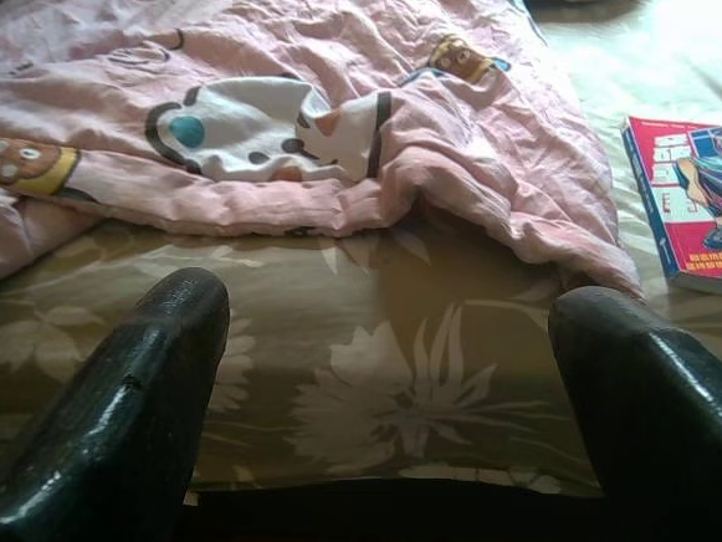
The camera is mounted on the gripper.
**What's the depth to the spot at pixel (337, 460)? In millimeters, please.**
390 millimeters

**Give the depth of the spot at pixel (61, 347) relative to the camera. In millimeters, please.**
330 millimeters

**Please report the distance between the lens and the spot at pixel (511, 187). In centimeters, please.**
34.4 centimeters

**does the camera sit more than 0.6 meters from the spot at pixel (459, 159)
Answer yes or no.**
no

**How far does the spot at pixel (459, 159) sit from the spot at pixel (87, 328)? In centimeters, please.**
27.2 centimeters

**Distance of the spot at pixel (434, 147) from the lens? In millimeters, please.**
334 millimeters

